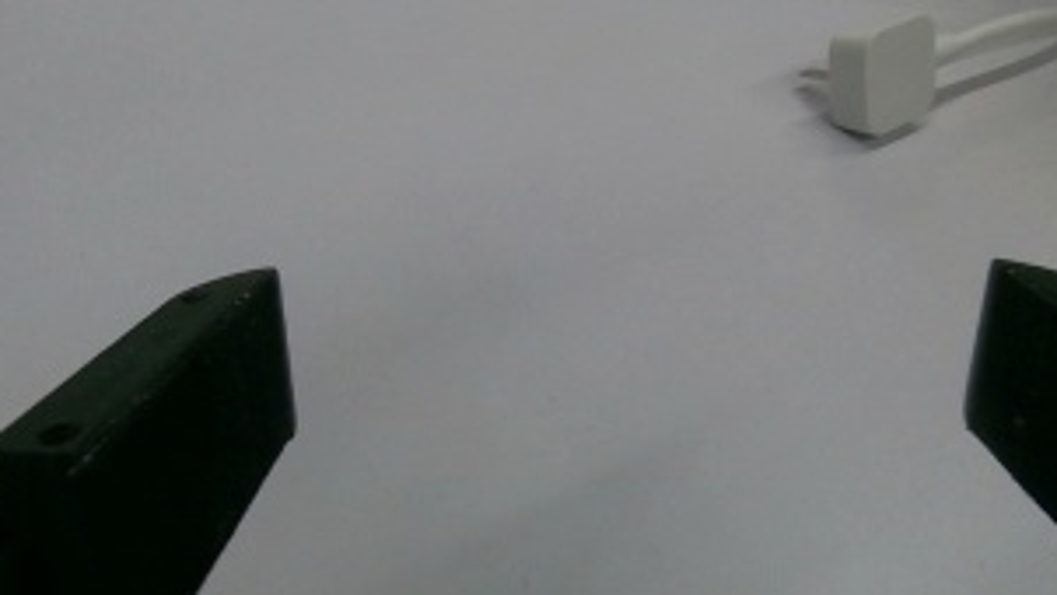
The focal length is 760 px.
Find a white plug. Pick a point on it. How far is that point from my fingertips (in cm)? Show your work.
Where the fingertips would meet: at (614, 303), depth ≈ 11.4 cm
White plug: at (880, 64), depth ≈ 25.1 cm
Forward = object depth - fingertip depth = 25.1 - 11.4 = 13.7 cm
Right of the fingertips ≈ 10.0 cm
Down from the fingertips ≈ -7.0 cm
Distance = √(forward² + right² + down²) = √(13.7² + 10.0² + (-7.0)²) = 18.3 cm
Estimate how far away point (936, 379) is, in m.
0.195
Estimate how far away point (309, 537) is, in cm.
15.6
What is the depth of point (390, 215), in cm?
22.4
